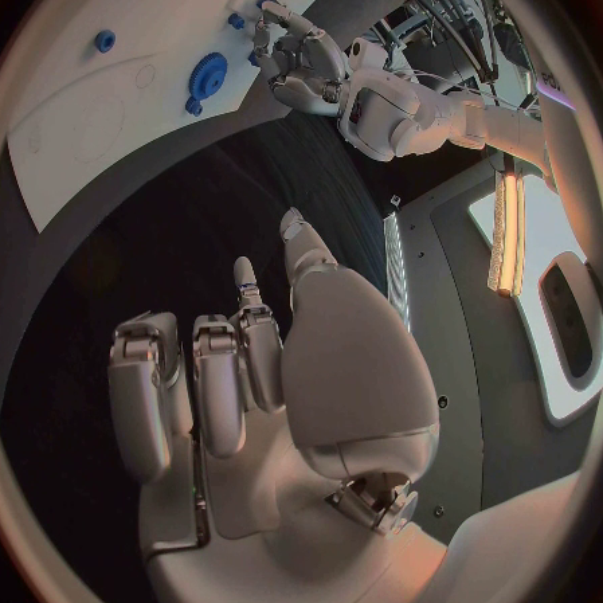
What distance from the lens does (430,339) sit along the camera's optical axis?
1349mm

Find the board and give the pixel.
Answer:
(96, 125)

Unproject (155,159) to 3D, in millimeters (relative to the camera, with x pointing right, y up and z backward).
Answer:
(-231, 183, -194)

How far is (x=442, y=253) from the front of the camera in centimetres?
167.1

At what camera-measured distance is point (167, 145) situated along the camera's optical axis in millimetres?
200

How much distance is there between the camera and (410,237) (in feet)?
7.023

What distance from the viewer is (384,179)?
251.5 centimetres

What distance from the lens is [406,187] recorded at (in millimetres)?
2492

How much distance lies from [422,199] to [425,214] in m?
0.398

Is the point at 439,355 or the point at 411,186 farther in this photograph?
the point at 411,186

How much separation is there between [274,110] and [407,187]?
2906mm

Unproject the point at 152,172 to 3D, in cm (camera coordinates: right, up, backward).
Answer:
(-25.0, 17.5, -21.0)

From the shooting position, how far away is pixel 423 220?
2.115 metres

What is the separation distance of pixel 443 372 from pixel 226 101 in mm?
1740

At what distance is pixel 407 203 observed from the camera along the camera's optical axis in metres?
2.614

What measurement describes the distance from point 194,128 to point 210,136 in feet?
0.261
